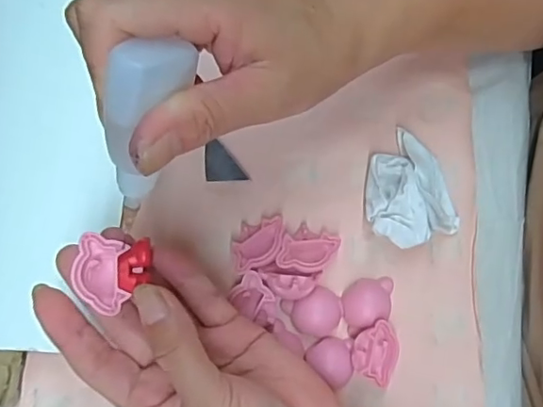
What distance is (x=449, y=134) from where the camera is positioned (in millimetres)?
327

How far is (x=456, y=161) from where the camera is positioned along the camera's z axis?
12.74 inches

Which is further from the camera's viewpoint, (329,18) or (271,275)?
(271,275)

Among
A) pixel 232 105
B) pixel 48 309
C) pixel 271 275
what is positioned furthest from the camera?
pixel 271 275

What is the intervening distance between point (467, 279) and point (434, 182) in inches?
2.41

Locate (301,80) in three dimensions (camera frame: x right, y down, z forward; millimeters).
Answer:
(12, -50, 219)

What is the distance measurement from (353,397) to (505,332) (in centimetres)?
9.8

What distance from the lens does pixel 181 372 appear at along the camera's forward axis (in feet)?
0.783

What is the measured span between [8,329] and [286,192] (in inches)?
6.62

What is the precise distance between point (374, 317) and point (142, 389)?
0.127 m

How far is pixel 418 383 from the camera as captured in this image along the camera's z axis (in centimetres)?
31.0

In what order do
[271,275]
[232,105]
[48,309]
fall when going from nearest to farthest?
[232,105] → [48,309] → [271,275]

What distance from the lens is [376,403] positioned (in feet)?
1.018

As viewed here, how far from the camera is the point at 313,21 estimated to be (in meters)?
0.220

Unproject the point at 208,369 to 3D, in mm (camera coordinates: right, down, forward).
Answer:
(-26, 72, 241)

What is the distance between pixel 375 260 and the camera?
1.060 ft

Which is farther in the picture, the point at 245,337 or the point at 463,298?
the point at 463,298

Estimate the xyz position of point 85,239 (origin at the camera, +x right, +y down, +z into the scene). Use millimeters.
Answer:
(-84, 17, 262)

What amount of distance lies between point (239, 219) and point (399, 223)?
9.4 cm

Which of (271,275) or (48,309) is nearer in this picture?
(48,309)

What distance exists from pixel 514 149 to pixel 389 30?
135 millimetres

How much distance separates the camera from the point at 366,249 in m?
0.325

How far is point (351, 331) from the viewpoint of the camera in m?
0.313
